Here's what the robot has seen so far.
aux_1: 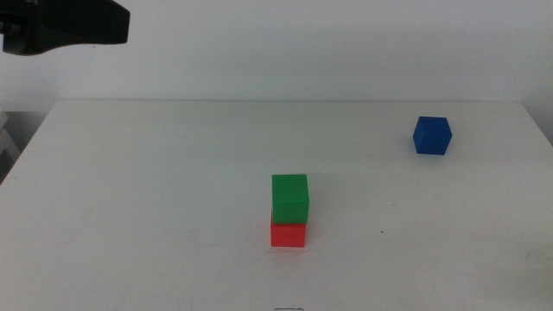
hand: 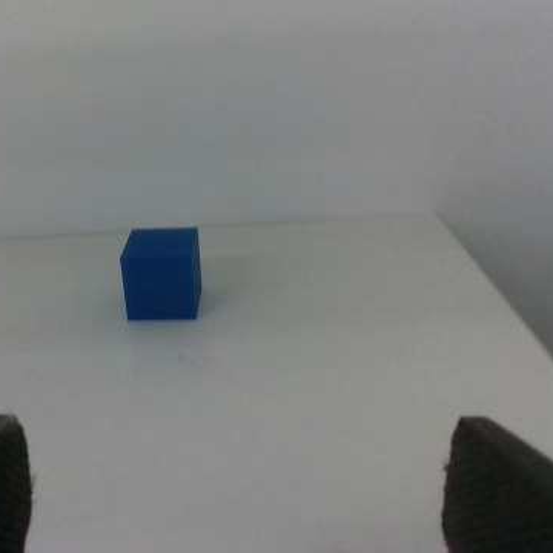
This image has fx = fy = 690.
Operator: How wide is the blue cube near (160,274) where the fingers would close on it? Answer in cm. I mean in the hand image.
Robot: Approximately 5.5 cm
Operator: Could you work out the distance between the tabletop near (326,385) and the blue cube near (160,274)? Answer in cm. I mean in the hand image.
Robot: Approximately 13.6 cm
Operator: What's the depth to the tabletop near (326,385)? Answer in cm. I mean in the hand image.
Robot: Approximately 41.4 cm
